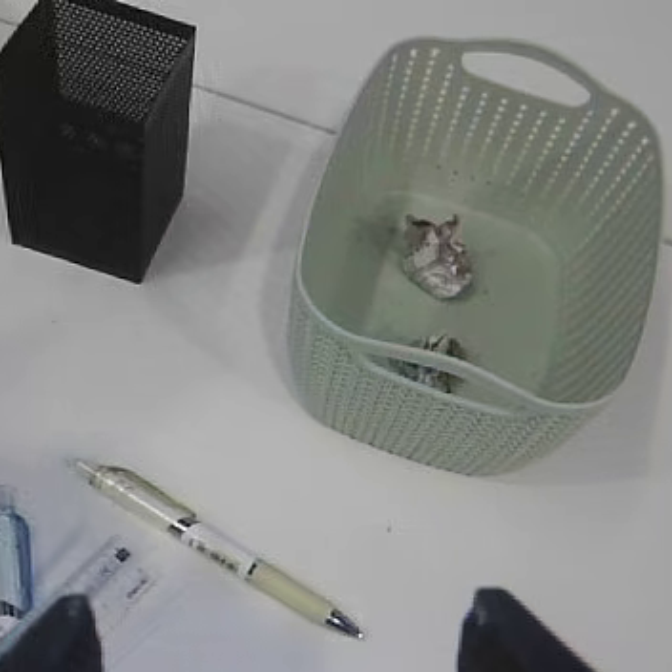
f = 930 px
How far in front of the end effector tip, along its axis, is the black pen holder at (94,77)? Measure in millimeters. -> Approximately 403 mm.
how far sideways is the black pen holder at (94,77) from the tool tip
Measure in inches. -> Left 3 in.
